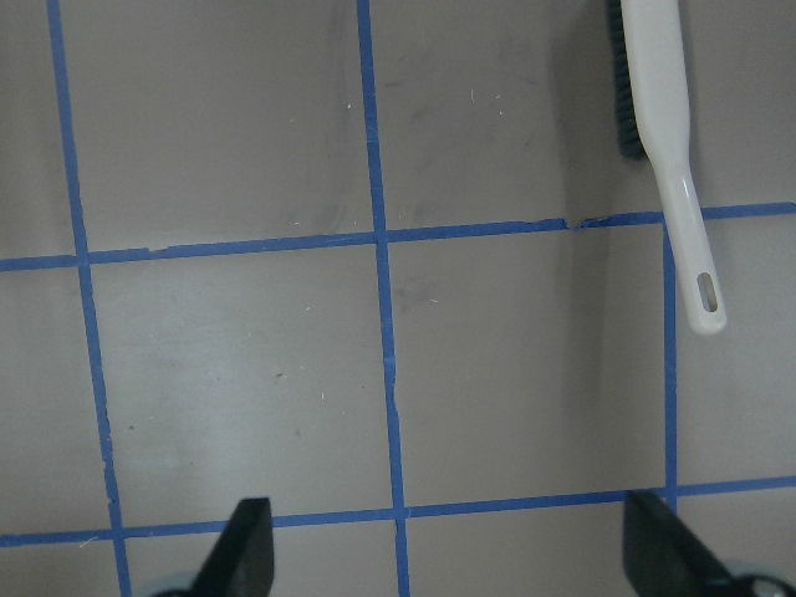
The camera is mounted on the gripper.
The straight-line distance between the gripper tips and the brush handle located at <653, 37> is 0.39 m.
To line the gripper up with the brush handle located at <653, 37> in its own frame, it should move 0.17 m right and 0.22 m up.
